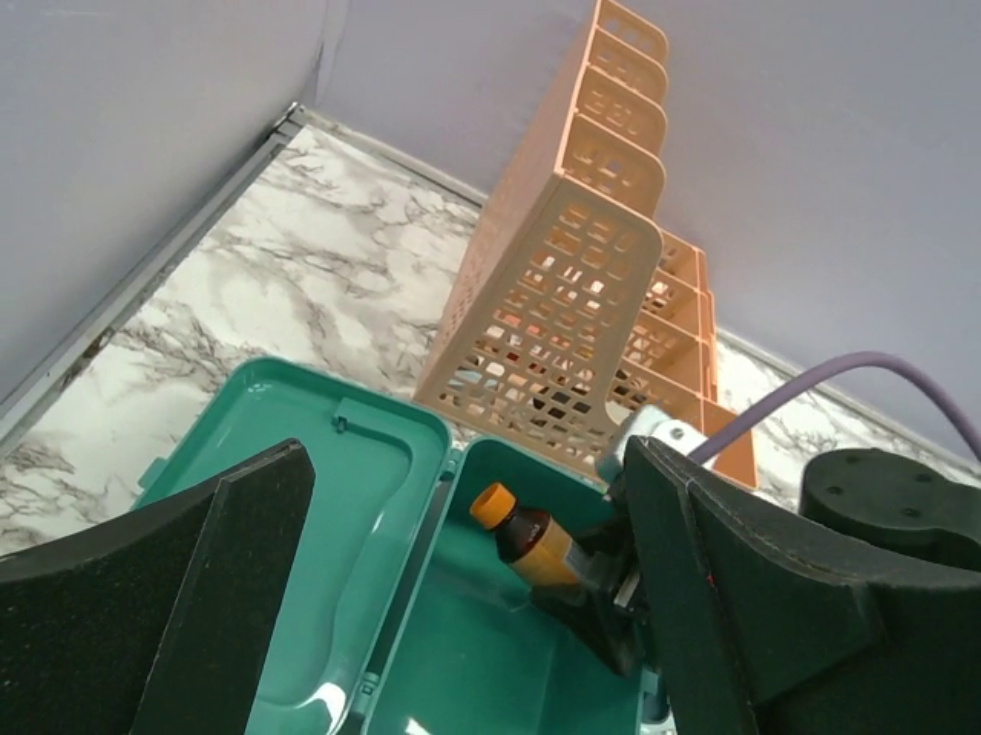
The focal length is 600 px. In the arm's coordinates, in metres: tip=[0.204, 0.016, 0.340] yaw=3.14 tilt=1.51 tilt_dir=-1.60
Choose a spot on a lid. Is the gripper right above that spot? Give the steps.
Lid: pixel (328, 506)
Spot straight below the gripper: (309, 648)
Gap right in the image ≈ 0.000 m
Gap up in the image ≈ 0.086 m
Image right, in the arm's axes = (cos(yaw), sin(yaw)) = (cos(3.14), sin(3.14)) = (-1.000, 0.002)
Image up, in the arm's axes = (-sin(yaw), cos(yaw)) = (-0.002, -1.000)
Move = gap right × image right + gap up × image up = 0.000 × (-1.000, 0.002) + 0.086 × (-0.002, -1.000) = (0.000, -0.086) m
Goal = tip + move = (0.204, 0.016) + (0.000, -0.086) = (0.204, -0.070) m
Length of the move = √(0.000² + (-0.086)²) = 0.086 m
Lined up (within 0.02 m)? 0.086 ≥ 0.02, so no
